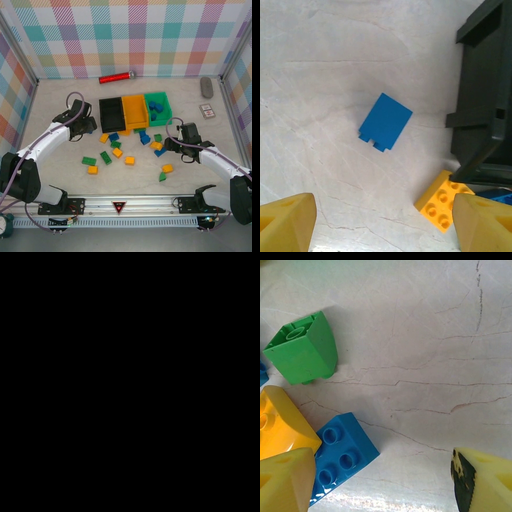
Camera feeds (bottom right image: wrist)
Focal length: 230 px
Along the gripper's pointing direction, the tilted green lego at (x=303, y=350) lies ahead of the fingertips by 52 mm.
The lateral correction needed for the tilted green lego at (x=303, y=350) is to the left.
